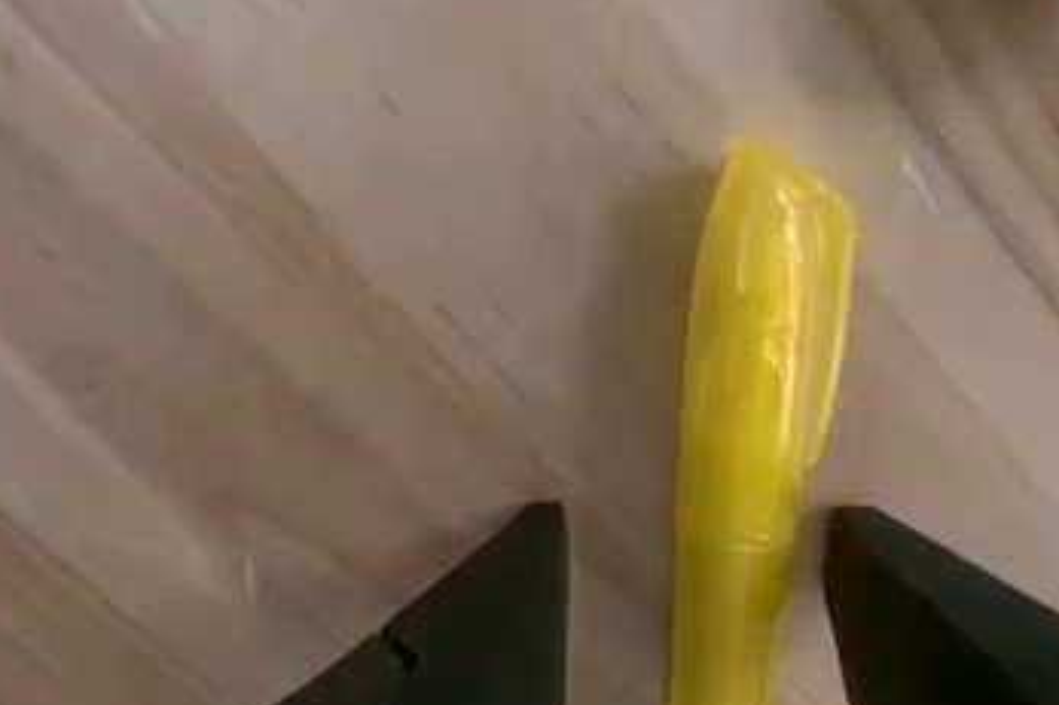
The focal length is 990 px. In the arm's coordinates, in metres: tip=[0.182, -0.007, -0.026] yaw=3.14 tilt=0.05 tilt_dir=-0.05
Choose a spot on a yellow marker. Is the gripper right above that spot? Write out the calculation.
Yellow marker: at (749, 483)
Going straight down, the gripper lands at: (713, 536)
Gap right in the picture ≈ 0.003 m
Gap up in the picture ≈ 0.013 m
Picture right, in the arm's axes = (cos(yaw), sin(yaw)) = (cos(3.14), sin(3.14)) = (-1.000, 0.002)
Picture up, in the arm's axes = (-sin(yaw), cos(yaw)) = (-0.002, -1.000)
Move = gap right * picture right + gap up * picture up = 0.003 * (-1.000, 0.002) + 0.013 * (-0.002, -1.000) = (-0.003, -0.013) m
Target = tip + move = (0.182, -0.007) + (-0.003, -0.013) = (0.179, -0.020) m
Distance to move = sqrt((-0.003)^2 + (-0.013)^2) = 0.013 m
Lined up (within 0.02 m)? 0.013 < 0.02, so yes
